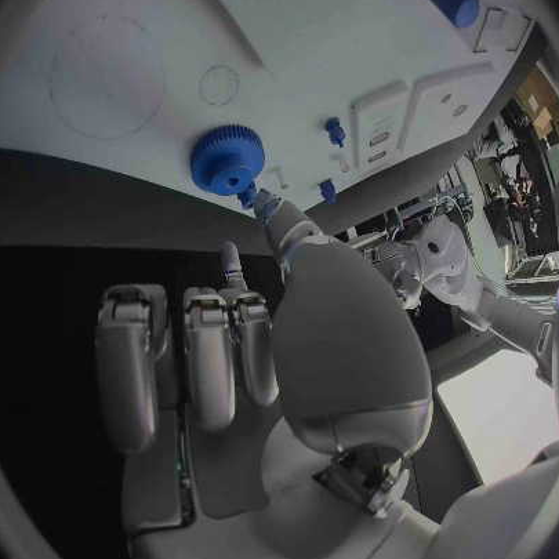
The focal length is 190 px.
pixel of the gear: (228, 162)
the spot at pixel (210, 84) camera depth: 3.0 inches
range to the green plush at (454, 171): no green plush visible
